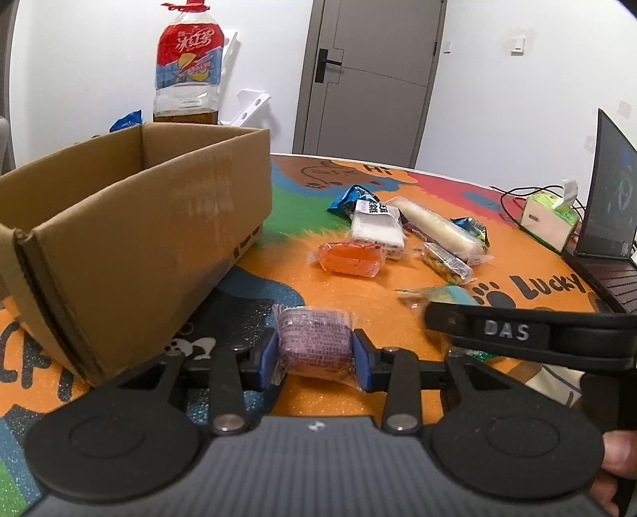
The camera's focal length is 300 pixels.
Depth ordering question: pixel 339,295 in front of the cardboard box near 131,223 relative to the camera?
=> No
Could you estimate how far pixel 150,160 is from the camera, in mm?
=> Its depth is about 257 millimetres.
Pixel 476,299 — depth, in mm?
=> Approximately 238 millimetres.
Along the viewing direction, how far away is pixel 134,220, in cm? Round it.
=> I'd say 10 centimetres.
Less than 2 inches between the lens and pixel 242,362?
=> No
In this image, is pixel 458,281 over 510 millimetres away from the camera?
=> No
